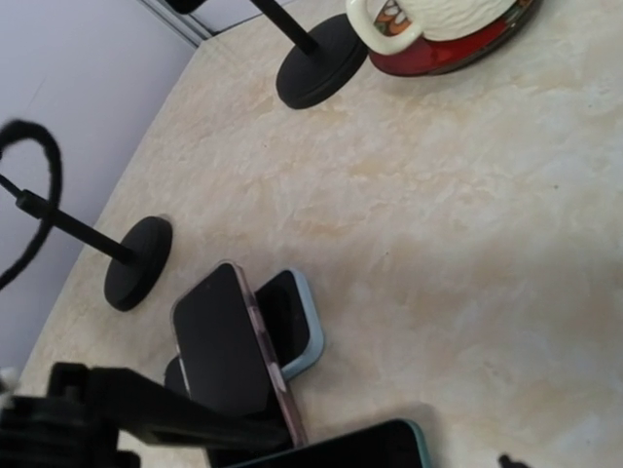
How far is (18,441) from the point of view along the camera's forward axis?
0.356 ft

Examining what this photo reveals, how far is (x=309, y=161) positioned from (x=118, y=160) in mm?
499

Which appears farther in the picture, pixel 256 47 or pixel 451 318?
pixel 256 47

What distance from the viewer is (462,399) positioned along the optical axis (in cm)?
22.7

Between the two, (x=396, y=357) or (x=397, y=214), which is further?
(x=397, y=214)

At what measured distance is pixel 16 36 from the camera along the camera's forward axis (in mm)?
667

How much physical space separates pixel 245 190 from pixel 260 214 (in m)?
0.05

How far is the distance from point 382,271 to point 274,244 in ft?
0.38

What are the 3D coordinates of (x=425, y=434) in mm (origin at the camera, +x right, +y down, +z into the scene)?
(58, 98, 230)

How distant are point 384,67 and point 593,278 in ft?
0.75

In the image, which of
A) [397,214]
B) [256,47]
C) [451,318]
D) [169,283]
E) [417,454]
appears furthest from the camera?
[256,47]

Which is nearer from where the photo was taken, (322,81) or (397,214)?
(397,214)

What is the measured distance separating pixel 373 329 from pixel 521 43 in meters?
0.22

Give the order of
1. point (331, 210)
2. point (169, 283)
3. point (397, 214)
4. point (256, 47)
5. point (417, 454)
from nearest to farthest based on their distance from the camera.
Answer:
point (417, 454) < point (397, 214) < point (331, 210) < point (169, 283) < point (256, 47)

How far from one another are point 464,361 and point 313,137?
9.87 inches

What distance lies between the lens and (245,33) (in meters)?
0.69

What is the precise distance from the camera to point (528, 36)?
31.0 centimetres

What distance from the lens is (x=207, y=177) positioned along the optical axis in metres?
0.53

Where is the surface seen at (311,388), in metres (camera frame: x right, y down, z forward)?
(0.003, 0.093, 0.293)

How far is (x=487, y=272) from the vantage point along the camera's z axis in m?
0.25

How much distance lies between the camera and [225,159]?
0.52m

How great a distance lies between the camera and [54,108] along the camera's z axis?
2.353 feet

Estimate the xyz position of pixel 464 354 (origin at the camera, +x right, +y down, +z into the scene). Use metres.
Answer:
(0.079, 0.060, 0.238)
